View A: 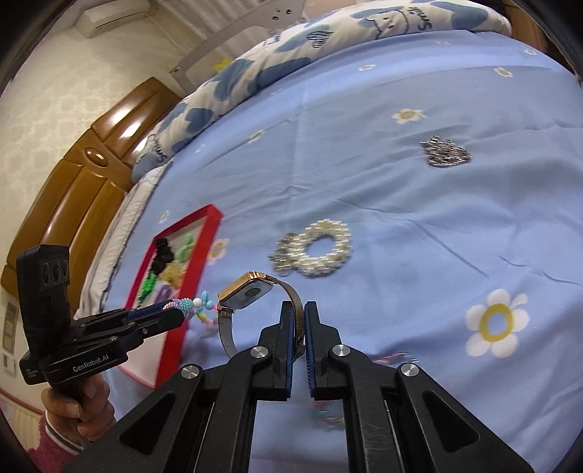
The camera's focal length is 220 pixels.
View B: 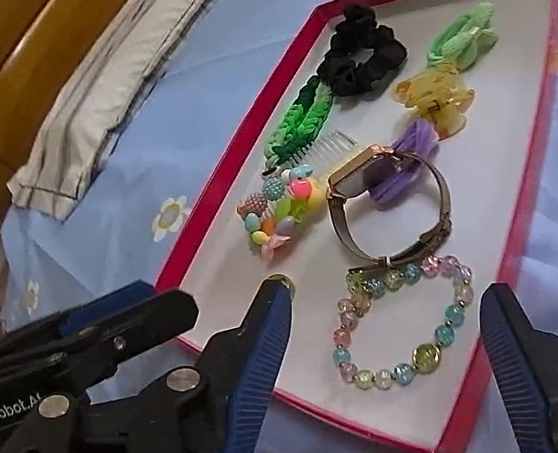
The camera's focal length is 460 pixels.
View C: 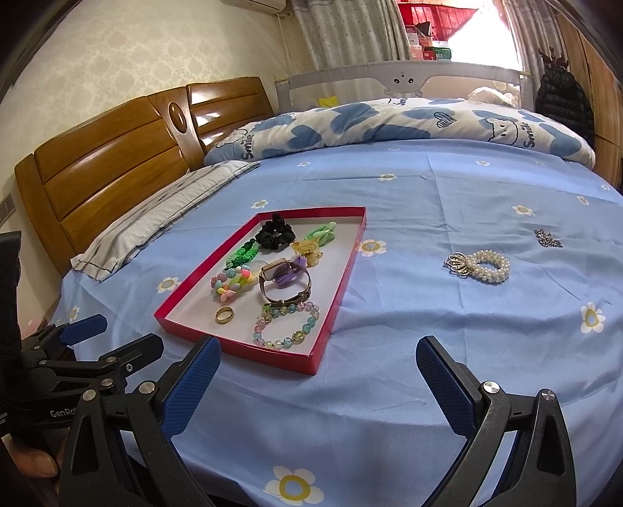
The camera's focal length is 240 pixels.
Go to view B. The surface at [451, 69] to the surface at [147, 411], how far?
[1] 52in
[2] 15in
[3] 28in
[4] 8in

4

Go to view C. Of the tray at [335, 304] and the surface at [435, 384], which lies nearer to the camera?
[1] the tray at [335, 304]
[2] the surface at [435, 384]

2

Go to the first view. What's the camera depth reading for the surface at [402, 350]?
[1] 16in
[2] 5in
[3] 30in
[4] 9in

2

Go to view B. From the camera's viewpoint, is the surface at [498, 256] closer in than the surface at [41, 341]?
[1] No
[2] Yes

2

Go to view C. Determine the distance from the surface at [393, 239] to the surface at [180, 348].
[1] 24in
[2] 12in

2

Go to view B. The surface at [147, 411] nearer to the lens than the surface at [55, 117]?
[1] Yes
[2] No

1

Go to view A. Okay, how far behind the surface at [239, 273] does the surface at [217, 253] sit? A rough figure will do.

2in

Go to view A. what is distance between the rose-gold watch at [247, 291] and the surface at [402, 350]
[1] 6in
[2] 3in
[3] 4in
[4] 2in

3

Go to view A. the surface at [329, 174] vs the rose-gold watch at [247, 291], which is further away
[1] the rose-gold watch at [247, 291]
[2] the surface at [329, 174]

2

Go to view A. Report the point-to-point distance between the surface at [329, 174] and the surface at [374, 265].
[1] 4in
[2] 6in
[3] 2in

2

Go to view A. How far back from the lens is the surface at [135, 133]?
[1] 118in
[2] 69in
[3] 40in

3

